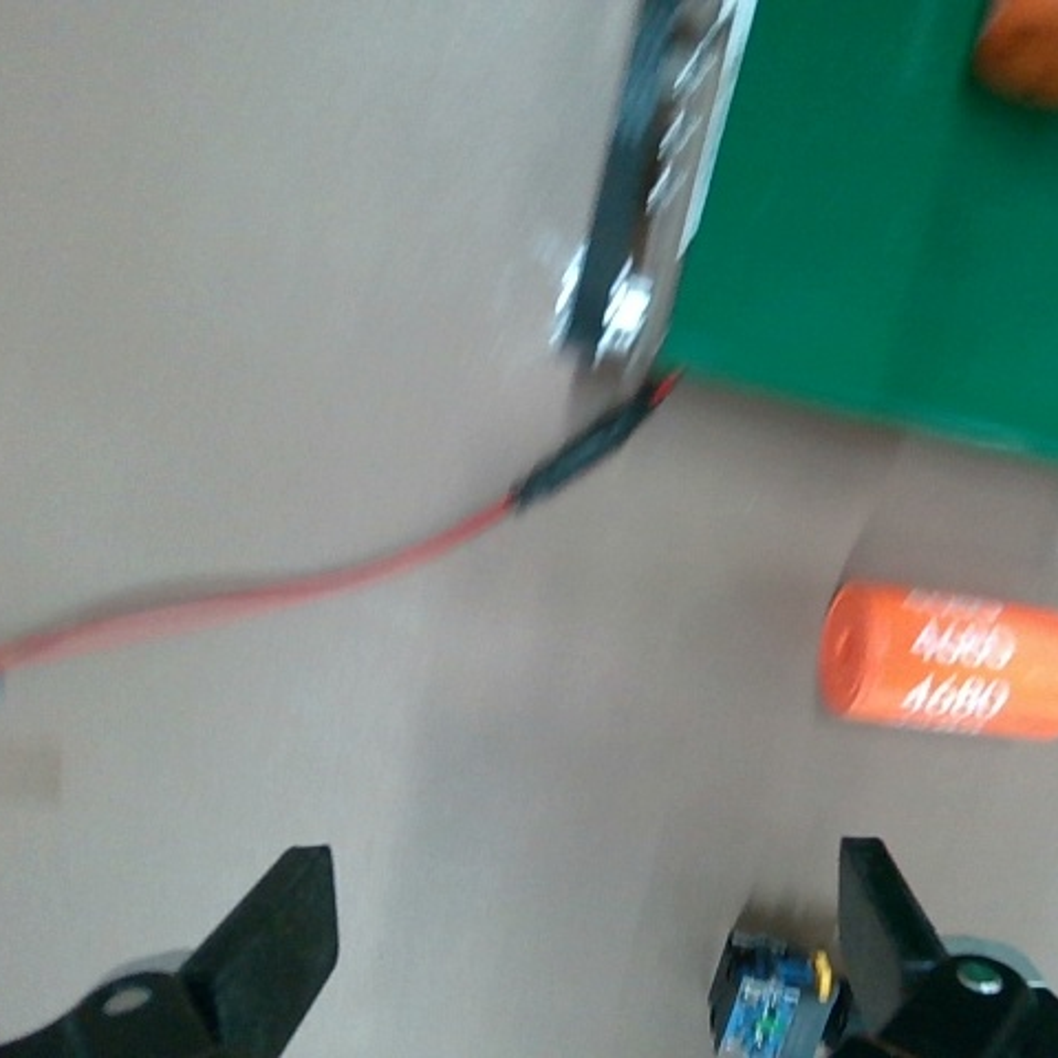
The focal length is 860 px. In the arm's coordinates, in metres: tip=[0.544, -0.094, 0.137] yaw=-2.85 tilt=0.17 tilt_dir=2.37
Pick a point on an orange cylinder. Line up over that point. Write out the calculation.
Orange cylinder: pixel (911, 660)
Spot straight below the gripper: (582, 615)
Offset right in the picture ~ 0.107 m
Offset up in the picture ~ -0.006 m
Picture right, in the arm's axes = (cos(yaw), sin(yaw)) = (cos(-2.85), sin(-2.85)) = (-0.958, -0.287)
Picture up, in the arm's axes = (-sin(yaw), cos(yaw)) = (0.287, -0.958)
Move = offset right * picture right + offset up * picture up = 0.107 * (-0.958, -0.287) + (-0.006) * (0.287, -0.958) = (-0.104, -0.025) m
Target = tip + move = (0.544, -0.094) + (-0.104, -0.025) = (0.440, -0.119) m
Distance to move = sqrt((-0.104)**2 + (-0.025)**2) = 0.107 m
Lined up before moving (within 0.02 m)? 0.107 >= 0.02, so no
